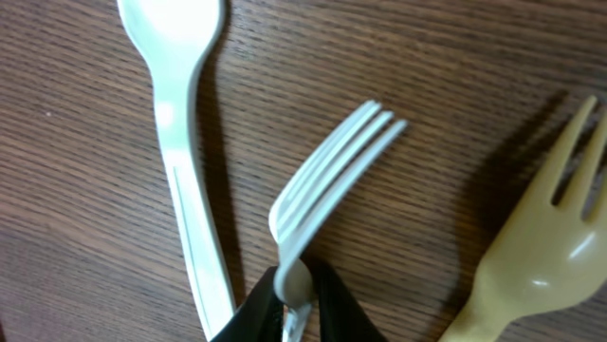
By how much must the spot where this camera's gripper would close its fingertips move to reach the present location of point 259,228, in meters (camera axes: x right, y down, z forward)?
(-0.013, -0.016, 0.001)

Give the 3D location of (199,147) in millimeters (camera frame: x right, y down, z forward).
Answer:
(-31, -7, 91)

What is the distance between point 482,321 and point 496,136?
0.050 meters

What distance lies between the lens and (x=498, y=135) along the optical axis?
75mm

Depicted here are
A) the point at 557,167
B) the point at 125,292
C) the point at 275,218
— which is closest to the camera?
the point at 557,167

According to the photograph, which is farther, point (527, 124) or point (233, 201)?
point (233, 201)

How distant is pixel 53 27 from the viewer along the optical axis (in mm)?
87

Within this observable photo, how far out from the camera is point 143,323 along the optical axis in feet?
0.394

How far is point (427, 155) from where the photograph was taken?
80 mm

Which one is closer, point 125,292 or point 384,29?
point 384,29

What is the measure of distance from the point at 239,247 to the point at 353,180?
4.4 centimetres

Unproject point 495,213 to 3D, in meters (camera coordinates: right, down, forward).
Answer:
(0.051, 0.011, 0.081)

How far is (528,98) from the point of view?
7.1cm

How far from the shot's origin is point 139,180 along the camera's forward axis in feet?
0.323

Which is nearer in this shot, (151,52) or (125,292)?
(151,52)

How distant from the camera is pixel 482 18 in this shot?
68 millimetres

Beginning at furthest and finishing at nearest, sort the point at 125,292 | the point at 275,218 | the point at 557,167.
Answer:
the point at 125,292 > the point at 275,218 > the point at 557,167

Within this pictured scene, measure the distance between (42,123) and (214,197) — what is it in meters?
0.062

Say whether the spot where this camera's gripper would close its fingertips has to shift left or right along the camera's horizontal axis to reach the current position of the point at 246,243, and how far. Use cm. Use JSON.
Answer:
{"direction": "left", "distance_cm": 1.8}

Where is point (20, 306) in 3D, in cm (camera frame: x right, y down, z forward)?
(-12.1, 5.7, 13.0)

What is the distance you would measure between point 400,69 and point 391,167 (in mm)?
25

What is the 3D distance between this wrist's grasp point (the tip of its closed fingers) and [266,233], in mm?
18

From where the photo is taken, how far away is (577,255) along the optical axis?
0.067 metres

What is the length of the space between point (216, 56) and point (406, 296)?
0.089 m

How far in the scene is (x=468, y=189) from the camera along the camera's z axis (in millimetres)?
81

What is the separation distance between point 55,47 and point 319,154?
0.273 ft

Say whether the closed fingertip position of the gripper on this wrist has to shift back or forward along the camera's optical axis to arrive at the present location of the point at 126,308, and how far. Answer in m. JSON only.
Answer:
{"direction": "forward", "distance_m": 0.024}
